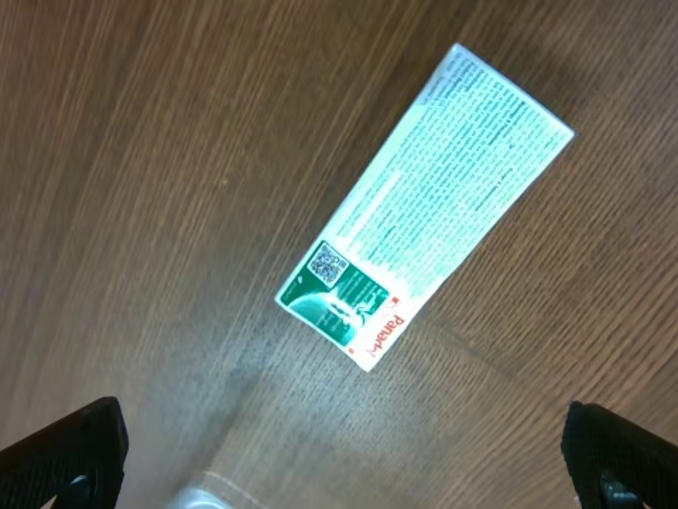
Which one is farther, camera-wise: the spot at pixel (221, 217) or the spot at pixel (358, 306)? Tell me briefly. The spot at pixel (221, 217), by depth.
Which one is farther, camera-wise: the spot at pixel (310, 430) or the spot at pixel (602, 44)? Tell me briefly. The spot at pixel (310, 430), by depth.
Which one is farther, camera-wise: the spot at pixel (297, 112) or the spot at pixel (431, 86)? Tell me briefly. The spot at pixel (297, 112), by depth.
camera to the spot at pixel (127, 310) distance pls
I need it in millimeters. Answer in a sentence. Its depth is about 250 mm.
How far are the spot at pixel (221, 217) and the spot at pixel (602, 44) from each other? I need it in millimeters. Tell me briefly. Looks like 172 mm.
